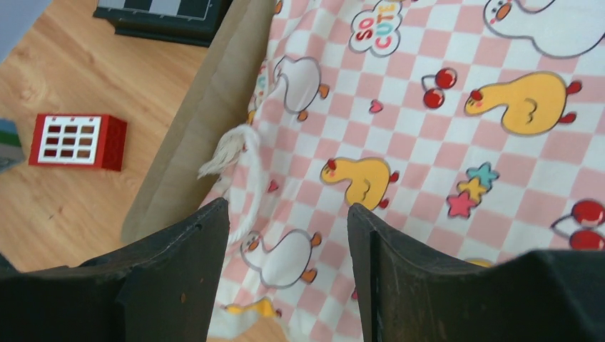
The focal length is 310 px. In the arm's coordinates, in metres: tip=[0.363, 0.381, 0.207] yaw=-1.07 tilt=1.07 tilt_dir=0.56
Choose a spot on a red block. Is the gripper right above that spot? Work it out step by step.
Red block: at (78, 139)
Where the gripper would land: (301, 211)
Gap right in the picture ≈ -0.270 m
Gap up in the picture ≈ 0.091 m
Picture right, in the arm's axes = (cos(yaw), sin(yaw)) = (cos(-1.07), sin(-1.07)) = (0.480, -0.877)
Picture up, in the arm's axes = (-sin(yaw), cos(yaw)) = (0.877, 0.480)
Move = gap right × picture right + gap up × picture up = -0.270 × (0.480, -0.877) + 0.091 × (0.877, 0.480) = (-0.050, 0.280) m
New position = tip + move = (0.363, 0.381) + (-0.050, 0.280) = (0.313, 0.661) m
Length of the move = √((-0.050)² + 0.280²) = 0.284 m
Lined up (within 0.02 m)? 0.284 ≥ 0.02, so no
